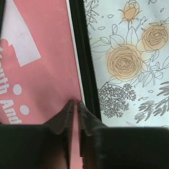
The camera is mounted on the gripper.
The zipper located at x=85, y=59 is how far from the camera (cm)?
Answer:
Looks like 15.0 centimetres.
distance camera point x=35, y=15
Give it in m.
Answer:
I'd estimate 0.140 metres.
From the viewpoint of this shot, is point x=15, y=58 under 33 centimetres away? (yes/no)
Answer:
yes
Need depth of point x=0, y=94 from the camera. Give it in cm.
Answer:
15.5 centimetres or so.
